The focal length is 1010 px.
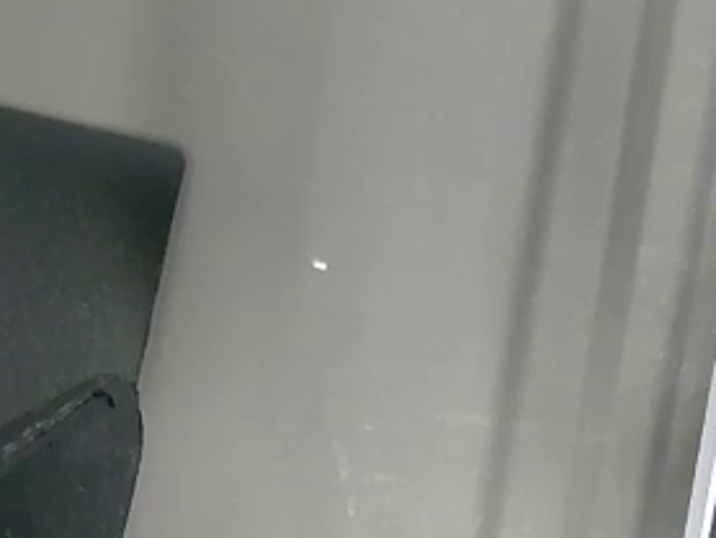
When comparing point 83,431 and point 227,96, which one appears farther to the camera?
point 227,96

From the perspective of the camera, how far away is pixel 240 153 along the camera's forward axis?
0.308m

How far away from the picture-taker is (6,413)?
31.0 cm

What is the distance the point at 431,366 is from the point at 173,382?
80 mm

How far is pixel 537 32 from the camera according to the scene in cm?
30.2

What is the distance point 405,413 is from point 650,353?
0.079m

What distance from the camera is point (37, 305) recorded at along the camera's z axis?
30.7cm

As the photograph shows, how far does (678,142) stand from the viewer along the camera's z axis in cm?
30.5

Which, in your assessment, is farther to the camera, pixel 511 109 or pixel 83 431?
pixel 511 109

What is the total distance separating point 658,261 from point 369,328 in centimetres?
9.2

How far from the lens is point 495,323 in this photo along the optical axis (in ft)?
1.025

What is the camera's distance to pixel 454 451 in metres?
0.317

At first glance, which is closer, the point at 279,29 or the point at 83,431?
the point at 83,431

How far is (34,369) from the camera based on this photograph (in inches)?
12.14

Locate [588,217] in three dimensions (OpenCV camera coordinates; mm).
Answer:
(72, -16, 308)

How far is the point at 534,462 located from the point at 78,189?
163 mm

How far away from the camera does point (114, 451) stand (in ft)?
0.464

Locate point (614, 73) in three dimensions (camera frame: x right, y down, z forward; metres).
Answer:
(0.078, -0.060, 0.303)

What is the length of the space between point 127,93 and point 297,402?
0.107 meters

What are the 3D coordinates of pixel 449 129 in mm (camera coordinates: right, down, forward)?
(28, -42, 306)
